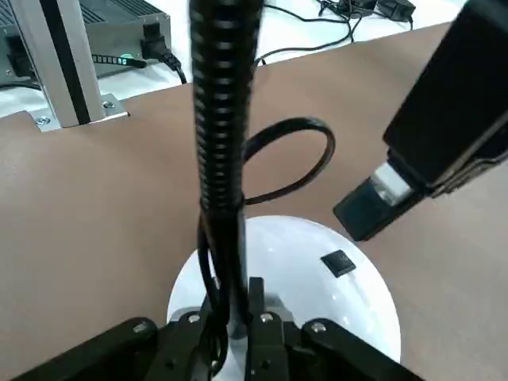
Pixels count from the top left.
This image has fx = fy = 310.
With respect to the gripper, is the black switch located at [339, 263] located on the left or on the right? right
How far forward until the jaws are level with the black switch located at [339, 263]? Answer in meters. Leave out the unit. 0.050
